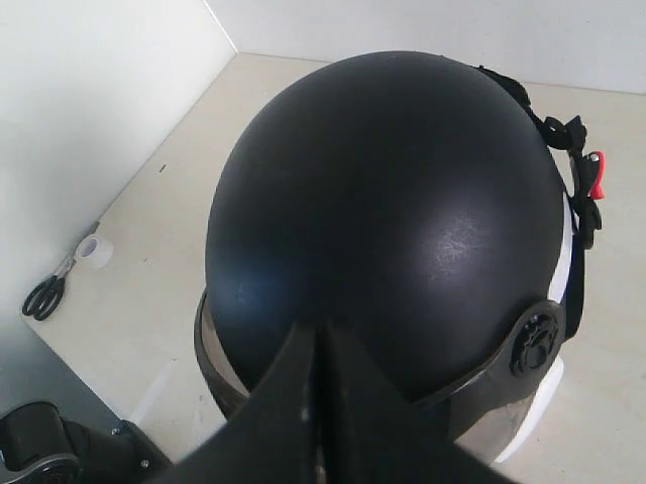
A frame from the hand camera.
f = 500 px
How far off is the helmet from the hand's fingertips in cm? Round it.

12

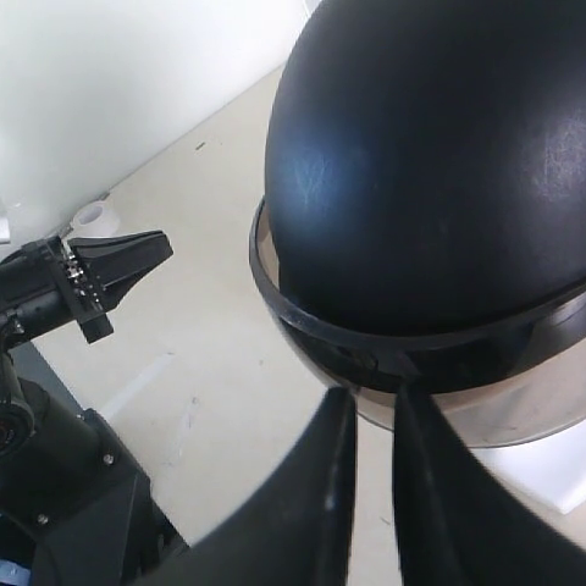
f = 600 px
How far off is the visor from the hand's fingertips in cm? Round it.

14

